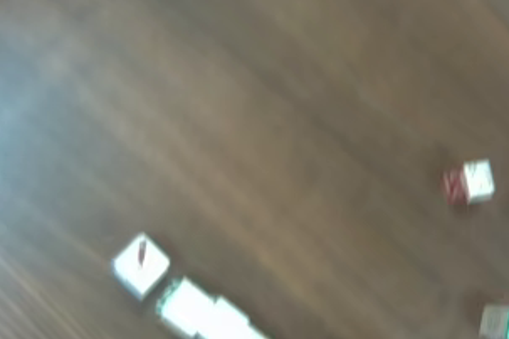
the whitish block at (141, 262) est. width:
3.2 cm
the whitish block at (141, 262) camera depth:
38.8 cm
